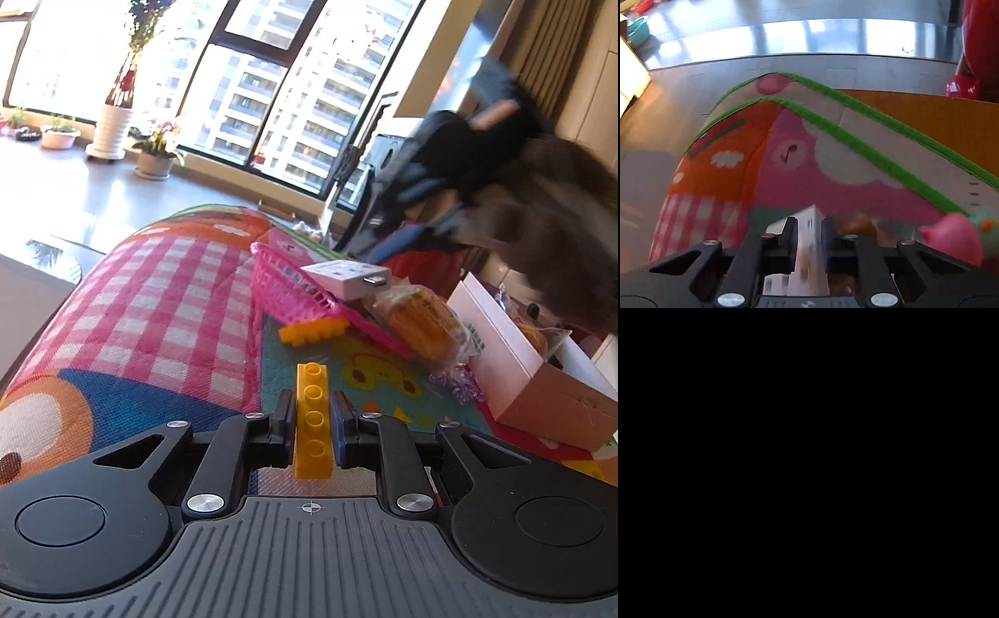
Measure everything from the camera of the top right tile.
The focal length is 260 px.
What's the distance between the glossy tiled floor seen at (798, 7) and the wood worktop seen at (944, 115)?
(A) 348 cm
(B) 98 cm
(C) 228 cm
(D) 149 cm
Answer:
(D) 149 cm
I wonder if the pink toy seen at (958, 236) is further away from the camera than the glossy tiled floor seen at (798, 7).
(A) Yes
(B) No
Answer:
(B) No
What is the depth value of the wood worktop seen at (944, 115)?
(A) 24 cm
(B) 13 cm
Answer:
(A) 24 cm
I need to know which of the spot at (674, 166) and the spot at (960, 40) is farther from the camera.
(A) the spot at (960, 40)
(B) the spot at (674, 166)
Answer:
(A) the spot at (960, 40)
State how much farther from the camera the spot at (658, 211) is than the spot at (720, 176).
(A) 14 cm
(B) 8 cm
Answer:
(A) 14 cm
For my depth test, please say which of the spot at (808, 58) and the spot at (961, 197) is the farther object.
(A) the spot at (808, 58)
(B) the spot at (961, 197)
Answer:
(A) the spot at (808, 58)
